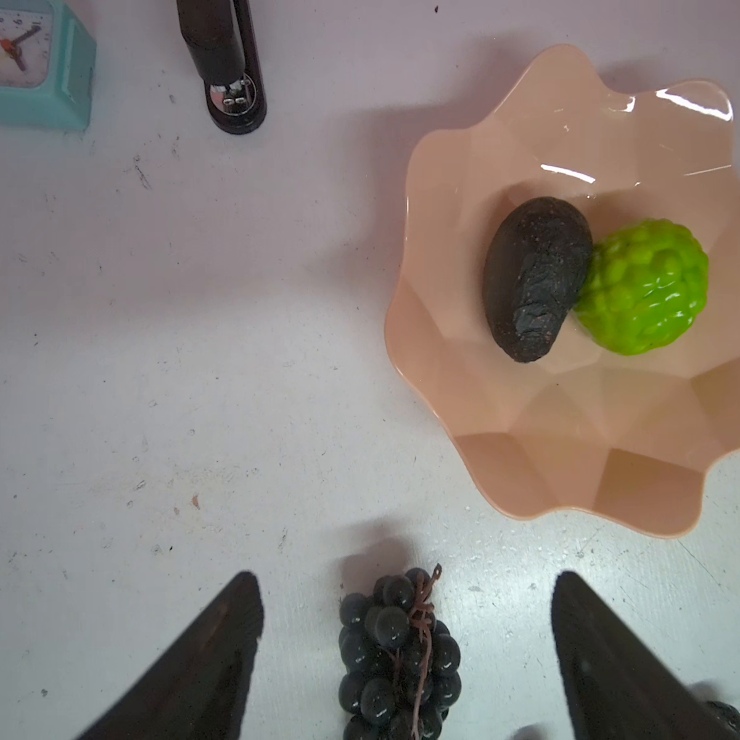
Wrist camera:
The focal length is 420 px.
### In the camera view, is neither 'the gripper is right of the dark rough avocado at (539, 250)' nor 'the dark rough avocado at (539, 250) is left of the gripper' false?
no

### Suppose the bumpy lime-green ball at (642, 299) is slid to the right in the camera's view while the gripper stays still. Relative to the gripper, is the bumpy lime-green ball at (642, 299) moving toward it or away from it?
away from it

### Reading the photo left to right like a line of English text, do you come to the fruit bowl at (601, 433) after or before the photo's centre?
after

